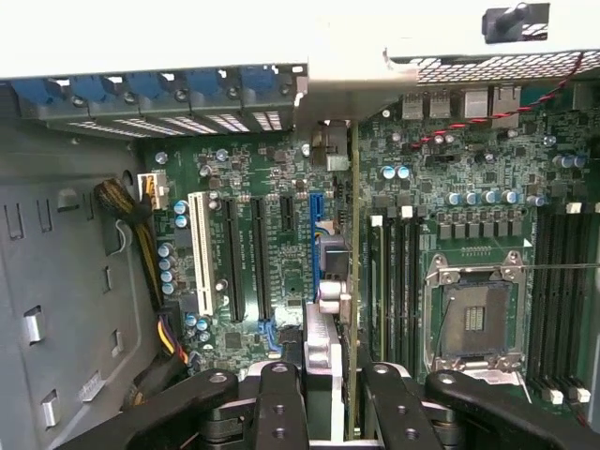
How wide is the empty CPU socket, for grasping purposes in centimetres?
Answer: 4.6 cm
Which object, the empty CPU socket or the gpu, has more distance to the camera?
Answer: Probably the empty CPU socket.
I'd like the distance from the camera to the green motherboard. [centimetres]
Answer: I'd say 25.8 cm.
